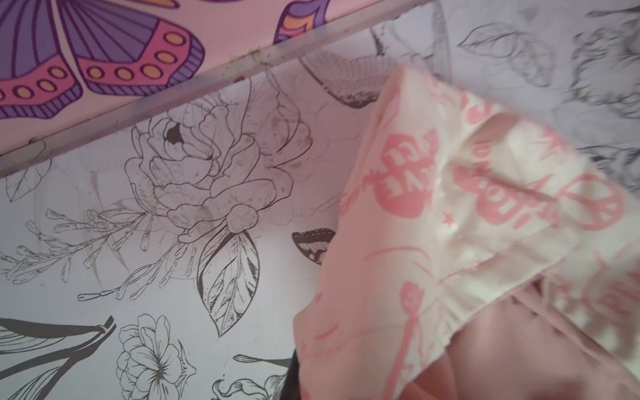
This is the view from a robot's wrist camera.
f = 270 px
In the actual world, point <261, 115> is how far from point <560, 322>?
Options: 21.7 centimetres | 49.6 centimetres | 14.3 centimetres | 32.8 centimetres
21.7 centimetres
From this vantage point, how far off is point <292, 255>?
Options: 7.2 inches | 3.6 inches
7.2 inches
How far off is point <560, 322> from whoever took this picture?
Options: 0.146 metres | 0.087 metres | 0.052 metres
0.146 metres
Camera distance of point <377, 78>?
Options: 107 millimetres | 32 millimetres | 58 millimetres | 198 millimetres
198 millimetres
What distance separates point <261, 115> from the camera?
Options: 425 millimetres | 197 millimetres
197 millimetres
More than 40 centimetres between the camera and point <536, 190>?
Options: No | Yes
No
